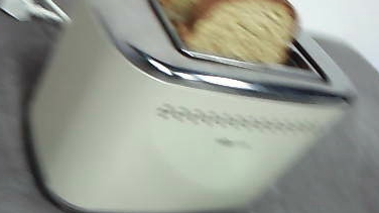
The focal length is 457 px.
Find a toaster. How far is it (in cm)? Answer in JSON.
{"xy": [176, 132], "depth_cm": 34.5}
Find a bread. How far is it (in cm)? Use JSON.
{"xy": [239, 25], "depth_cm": 35.5}
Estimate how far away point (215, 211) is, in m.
0.474
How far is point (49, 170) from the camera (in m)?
0.394
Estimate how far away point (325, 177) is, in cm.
64.8
